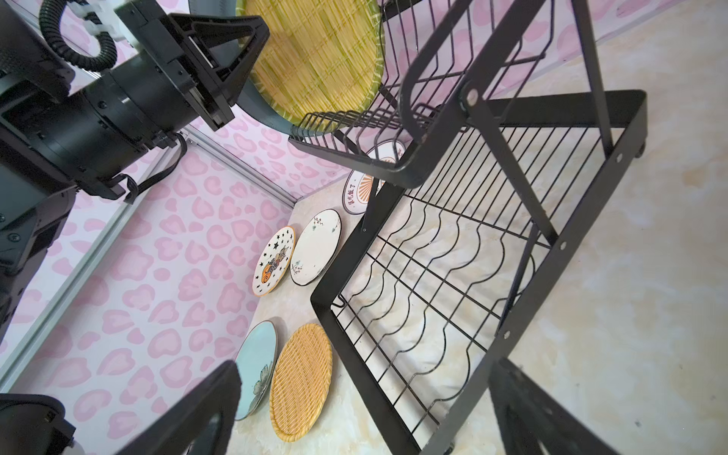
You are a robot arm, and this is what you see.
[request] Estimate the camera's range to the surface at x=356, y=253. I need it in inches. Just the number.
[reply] 18.6
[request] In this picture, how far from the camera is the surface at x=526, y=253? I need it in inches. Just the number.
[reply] 8.9
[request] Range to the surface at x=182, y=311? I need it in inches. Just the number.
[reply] 28.1
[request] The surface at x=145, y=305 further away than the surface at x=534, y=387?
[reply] yes
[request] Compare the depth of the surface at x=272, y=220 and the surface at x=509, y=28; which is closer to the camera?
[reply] surface at x=509, y=28
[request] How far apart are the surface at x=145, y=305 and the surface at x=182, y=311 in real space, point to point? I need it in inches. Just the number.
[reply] 3.3
